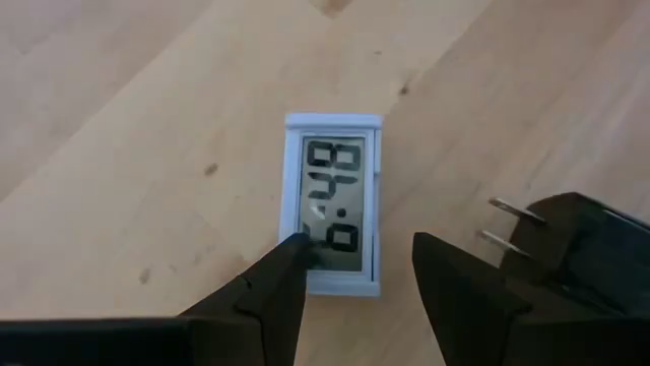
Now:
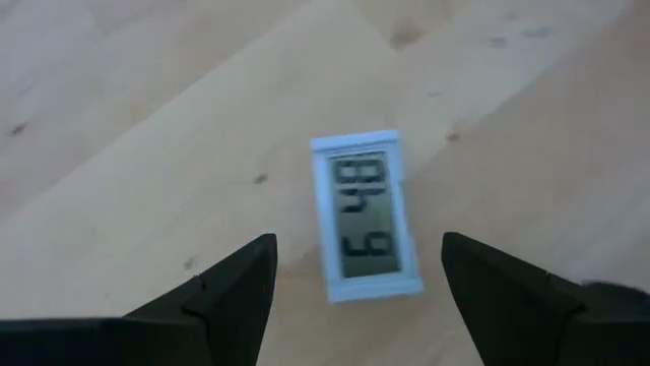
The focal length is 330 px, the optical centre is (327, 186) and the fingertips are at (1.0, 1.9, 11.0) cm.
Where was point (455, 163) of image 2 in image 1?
[410, 117]
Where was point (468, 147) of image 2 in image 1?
[420, 99]
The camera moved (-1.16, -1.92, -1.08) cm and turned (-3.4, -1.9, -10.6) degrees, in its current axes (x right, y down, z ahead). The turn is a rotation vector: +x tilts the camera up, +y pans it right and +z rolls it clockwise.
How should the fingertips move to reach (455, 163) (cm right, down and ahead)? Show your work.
In image 1: (410, 117)
Lens distortion: small
Corrected for the turn = (410, 117) rotated by (3.4, 1.9, 10.6) degrees = (436, 114)
Shift in y = 114 − 163 = -49 px
Pixels from centre = 114 − 186 = -72 px
Depth = (focal length × move down − pixels from centre × move ahead) ÷ shift = (330 × (-1.92) − (-72) × (-1.08)) ÷ (-49) = (-633.6 − 77.76) ÷ (-49) = -711.36 ÷ (-49) = 14.5 cm
Right of the camera = (x − centre x) × depth ÷ focal length = (455 − 327) × 14.5 ÷ 330 = 5.6 cm
Down from the camera = (y − centre y) × depth ÷ focal length = (163 − 186) × 14.5 ÷ 330 = -1.0 cm
From the fingertips = (right, down, depth) − fingertips = (5.6, -1.0, 14.5) − (1.0, 1.9, 11.0) = (4.6, -2.9, 3.5) cm
Between the fingers? no
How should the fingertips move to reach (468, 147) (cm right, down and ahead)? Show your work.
In image 1: (420, 99)
Lens distortion: small
Corrected for the turn = (420, 99) rotated by (3.4, 1.9, 10.6) degrees = (450, 97)
Shift in y = 97 − 147 = -50 px
Pixels from centre = 97 − 186 = -89 px
Depth = (focal length × move down − pixels from centre × move ahead) ÷ shift = (330 × (-1.92) − (-89) × (-1.08)) ÷ (-50) = (-633.6 − 96.12) ÷ (-50) = -729.72 ÷ (-50) = 14.6 cm
Right of the camera = (x − centre x) × depth ÷ focal length = (468 − 327) × 14.6 ÷ 330 = 6.2 cm
Down from the camera = (y − centre y) × depth ÷ focal length = (147 − 186) × 14.6 ÷ 330 = -1.7 cm
From the fingertips = (right, down, depth) − fingertips = (6.2, -1.7, 14.6) − (1.0, 1.9, 11.0) = (5.2, -3.6, 3.6) cm
Between the fingers? no
